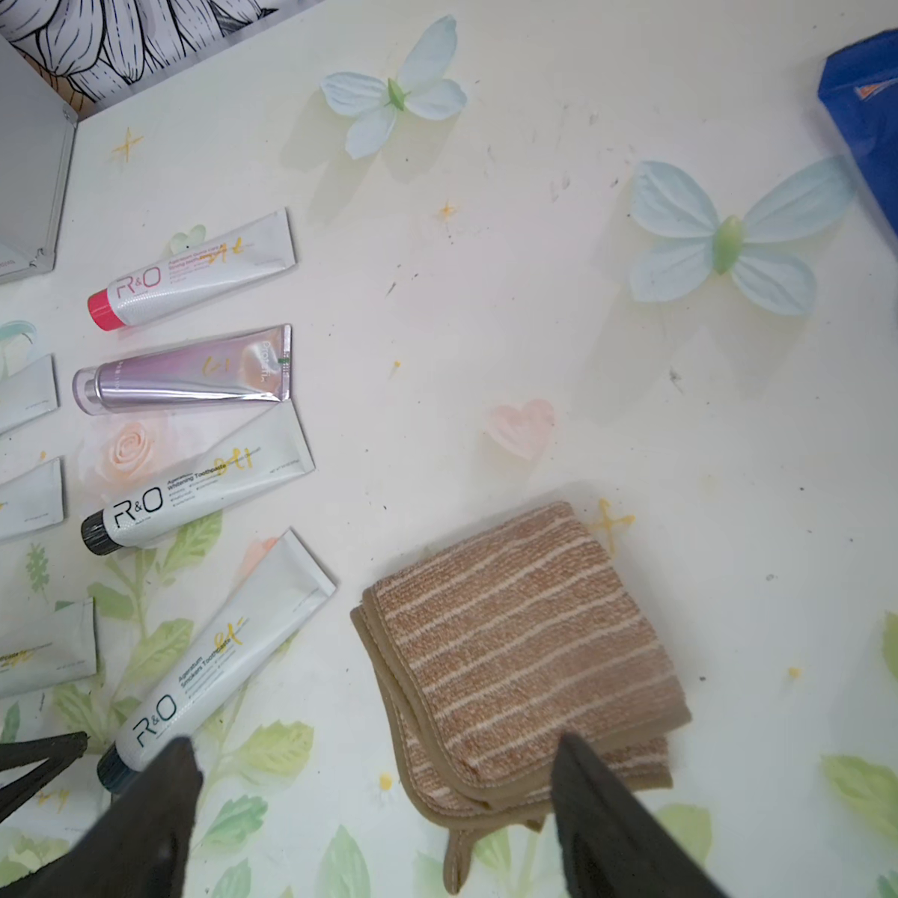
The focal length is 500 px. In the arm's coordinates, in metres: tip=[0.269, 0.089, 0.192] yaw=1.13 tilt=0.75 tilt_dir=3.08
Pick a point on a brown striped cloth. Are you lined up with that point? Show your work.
Brown striped cloth: at (513, 646)
Spot straight below the gripper: (490, 646)
Gap right in the picture ≈ 0.011 m
Gap up in the picture ≈ 0.001 m
Picture right, in the arm's axes = (cos(yaw), sin(yaw)) = (cos(1.13), sin(1.13)) = (0.427, 0.904)
Picture up, in the arm's axes = (-sin(yaw), cos(yaw)) = (-0.904, 0.427)
Move = gap right · picture right + gap up · picture up = 0.011 · (0.427, 0.904) + 0.001 · (-0.904, 0.427) = (0.004, 0.010) m
New position = tip + move = (0.269, 0.089) + (0.004, 0.010) = (0.273, 0.099) m
Distance to move = √(0.004² + 0.010²) = 0.011 m
Lined up (within 0.02 m)? 0.011 < 0.02, so yes
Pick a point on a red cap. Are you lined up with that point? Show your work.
Red cap: at (99, 307)
Spot straight below the gripper: (490, 646)
Gap right in the picture ≈ -0.287 m
Gap up in the picture ≈ 0.223 m
Picture right, in the arm's axes = (cos(yaw), sin(yaw)) = (cos(1.13), sin(1.13)) = (0.427, 0.904)
Picture up, in the arm's axes = (-sin(yaw), cos(yaw)) = (-0.904, 0.427)
Move = gap right · picture right + gap up · picture up = -0.287 · (0.427, 0.904) + 0.223 · (-0.904, 0.427) = (-0.324, -0.164) m
New position = tip + move = (0.269, 0.089) + (-0.324, -0.164) = (-0.055, -0.075) m
Distance to move = √((-0.324)² + (-0.164)²) = 0.363 m
Lined up (within 0.02 m)? 0.363 ≥ 0.02, so no
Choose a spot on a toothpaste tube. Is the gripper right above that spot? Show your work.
Toothpaste tube: at (248, 254)
Spot straight below the gripper: (490, 646)
Gap right in the picture ≈ -0.165 m
Gap up in the picture ≈ 0.249 m
Picture right, in the arm's axes = (cos(yaw), sin(yaw)) = (cos(1.13), sin(1.13)) = (0.427, 0.904)
Picture up, in the arm's axes = (-sin(yaw), cos(yaw)) = (-0.904, 0.427)
Move = gap right · picture right + gap up · picture up = -0.165 · (0.427, 0.904) + 0.249 · (-0.904, 0.427) = (-0.296, -0.043) m
New position = tip + move = (0.269, 0.089) + (-0.296, -0.043) = (-0.027, 0.046) m
Distance to move = √((-0.296)² + (-0.043)²) = 0.299 m
Lined up (within 0.02 m)? 0.299 ≥ 0.02, so no
